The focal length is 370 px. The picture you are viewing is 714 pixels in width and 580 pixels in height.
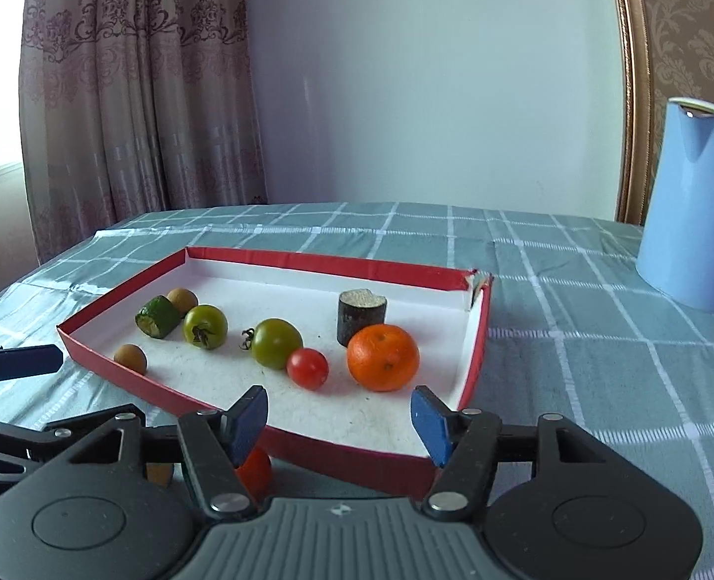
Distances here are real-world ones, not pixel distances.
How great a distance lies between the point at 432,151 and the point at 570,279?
81.6 cm

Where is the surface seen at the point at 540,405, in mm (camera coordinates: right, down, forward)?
(115, 71, 205)

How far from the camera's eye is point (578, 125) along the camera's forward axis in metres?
0.810

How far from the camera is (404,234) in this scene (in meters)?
0.488

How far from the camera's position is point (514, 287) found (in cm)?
34.4

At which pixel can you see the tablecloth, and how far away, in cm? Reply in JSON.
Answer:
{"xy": [568, 291], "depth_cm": 33.3}

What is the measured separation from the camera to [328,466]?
0.163 m

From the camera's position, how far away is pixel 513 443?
0.268ft

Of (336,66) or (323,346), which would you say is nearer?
(323,346)

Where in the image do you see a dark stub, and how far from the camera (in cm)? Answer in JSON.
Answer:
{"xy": [361, 316], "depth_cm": 25.7}

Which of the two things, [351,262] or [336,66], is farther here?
[336,66]

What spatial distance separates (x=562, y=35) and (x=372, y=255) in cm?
89.6

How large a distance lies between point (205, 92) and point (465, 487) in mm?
1359

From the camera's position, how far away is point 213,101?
111.0 cm

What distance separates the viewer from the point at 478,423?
87 millimetres

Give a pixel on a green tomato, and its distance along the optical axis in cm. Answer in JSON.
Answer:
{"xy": [276, 344], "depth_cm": 23.8}

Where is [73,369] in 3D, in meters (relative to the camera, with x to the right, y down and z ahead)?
(-0.245, 0.067, 0.249)

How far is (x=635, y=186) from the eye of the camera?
0.708 meters

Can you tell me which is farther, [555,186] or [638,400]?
[555,186]

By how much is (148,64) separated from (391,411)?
1171mm
